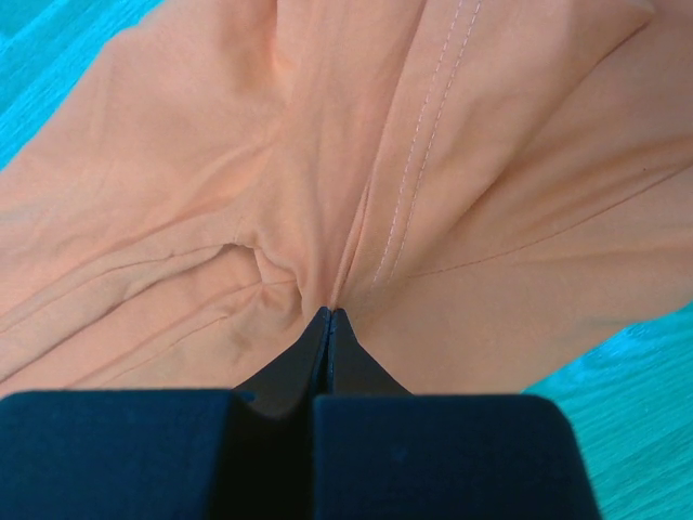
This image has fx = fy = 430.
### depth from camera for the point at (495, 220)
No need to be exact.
16 centimeters

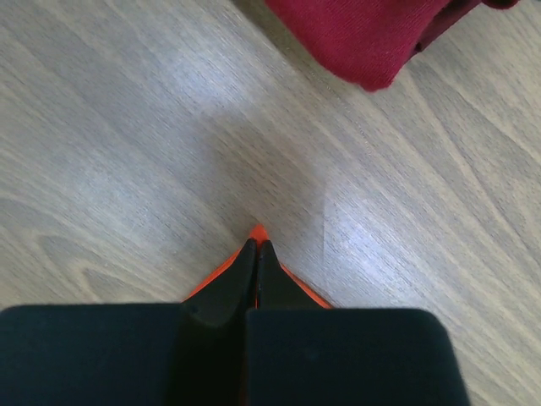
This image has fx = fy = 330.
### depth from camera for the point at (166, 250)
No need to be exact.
15 centimeters

